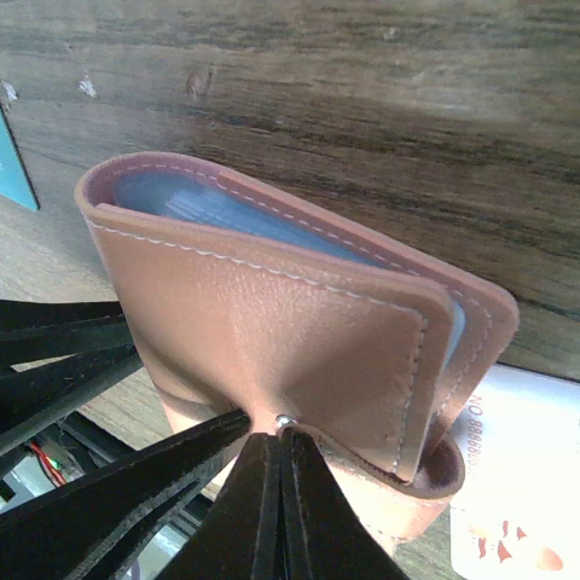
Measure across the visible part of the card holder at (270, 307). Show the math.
Real size ≈ 7.0 cm
Edge pixels: (105, 265), (453, 421)
Apparent size = √((453 − 105)² + (421 − 265)²) = 381 px
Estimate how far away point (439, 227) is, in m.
0.073
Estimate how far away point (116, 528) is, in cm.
8.6
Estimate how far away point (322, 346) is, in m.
0.075
